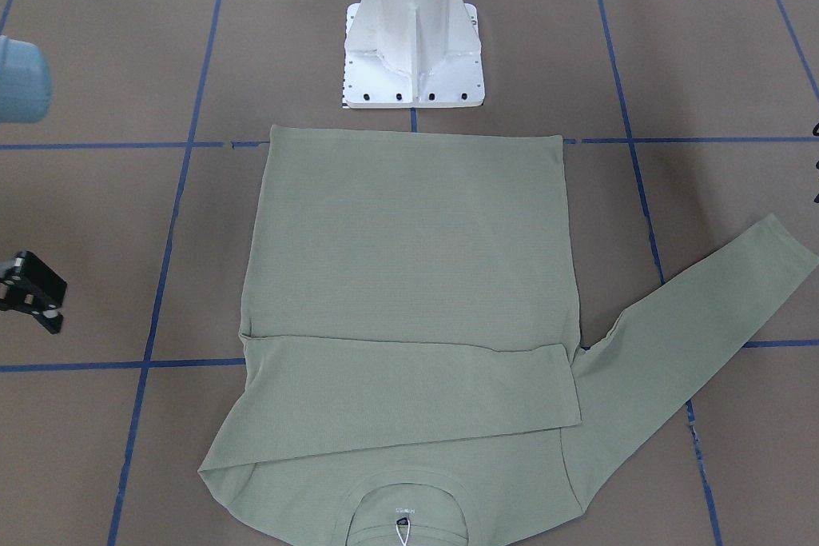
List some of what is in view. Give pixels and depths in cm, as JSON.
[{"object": "green long-sleeve shirt", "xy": [421, 387], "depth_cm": 80.8}]
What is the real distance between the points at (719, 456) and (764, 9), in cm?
97.2
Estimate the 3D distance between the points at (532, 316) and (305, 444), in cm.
38.4
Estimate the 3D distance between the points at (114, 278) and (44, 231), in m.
0.15
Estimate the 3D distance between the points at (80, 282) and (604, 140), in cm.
91.1
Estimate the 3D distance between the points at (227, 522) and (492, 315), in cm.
46.6
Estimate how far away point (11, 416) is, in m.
0.77
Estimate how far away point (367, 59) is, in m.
1.06
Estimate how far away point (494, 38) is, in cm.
111.6
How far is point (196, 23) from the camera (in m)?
1.09
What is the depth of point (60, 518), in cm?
72.3
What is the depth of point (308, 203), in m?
0.93
